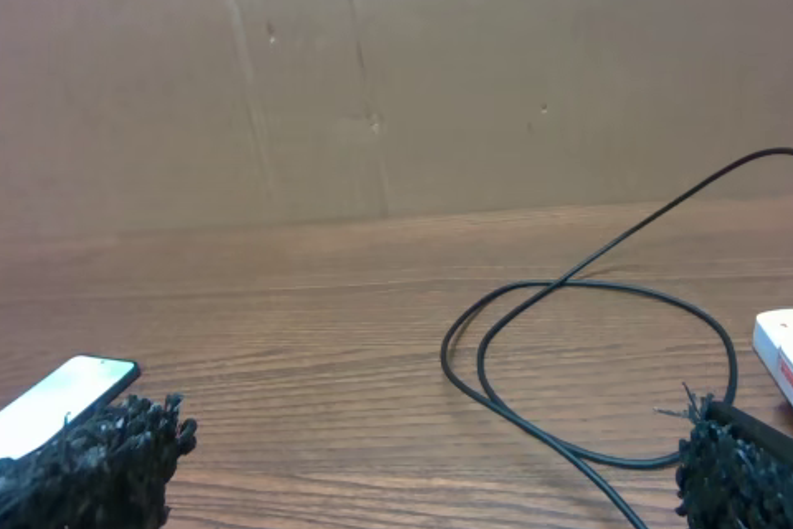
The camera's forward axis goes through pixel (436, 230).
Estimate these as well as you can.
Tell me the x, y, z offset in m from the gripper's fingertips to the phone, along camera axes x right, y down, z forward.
[-0.268, 0.081, 0.316]
